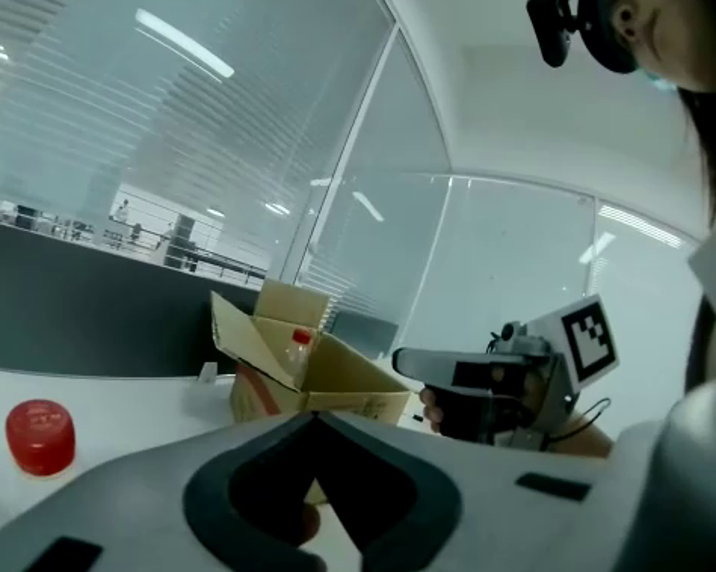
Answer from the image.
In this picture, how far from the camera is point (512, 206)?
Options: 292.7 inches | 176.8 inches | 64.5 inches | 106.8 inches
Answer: 64.5 inches
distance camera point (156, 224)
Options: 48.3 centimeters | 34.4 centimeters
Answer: 34.4 centimeters
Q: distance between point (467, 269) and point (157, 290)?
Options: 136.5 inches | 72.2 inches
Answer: 72.2 inches
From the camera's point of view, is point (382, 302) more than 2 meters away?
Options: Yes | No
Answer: No
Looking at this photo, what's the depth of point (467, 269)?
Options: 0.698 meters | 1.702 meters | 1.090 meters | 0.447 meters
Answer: 1.702 meters
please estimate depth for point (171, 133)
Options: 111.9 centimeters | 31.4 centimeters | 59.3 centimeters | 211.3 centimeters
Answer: 31.4 centimeters
